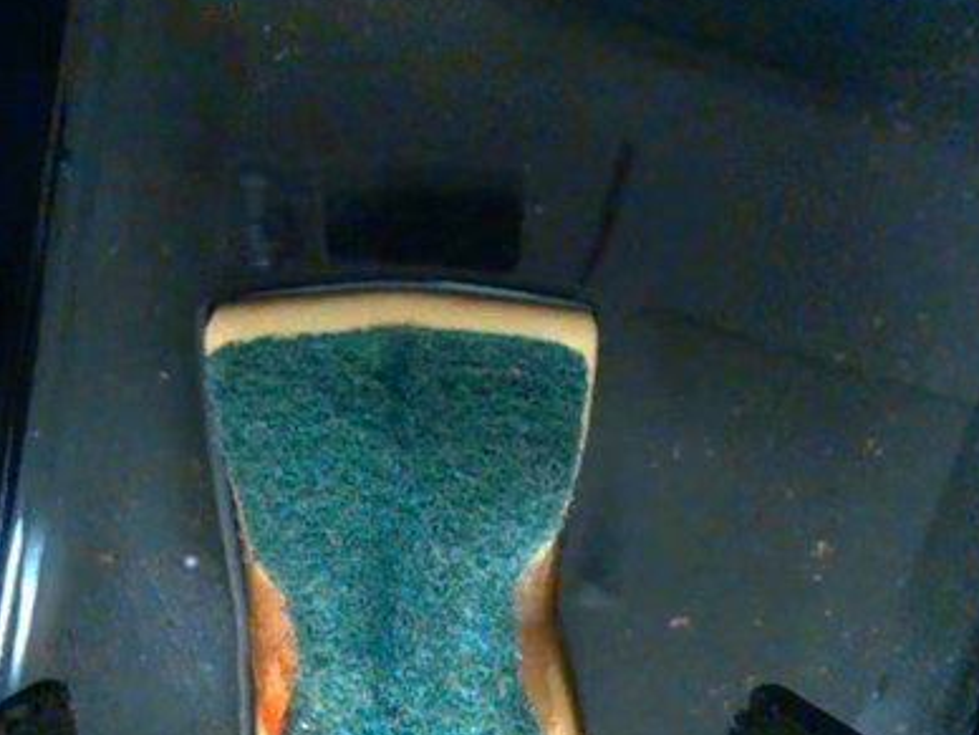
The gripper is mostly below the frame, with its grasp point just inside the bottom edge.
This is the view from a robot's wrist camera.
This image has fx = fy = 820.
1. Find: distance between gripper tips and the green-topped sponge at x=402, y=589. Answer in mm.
approx. 22 millimetres
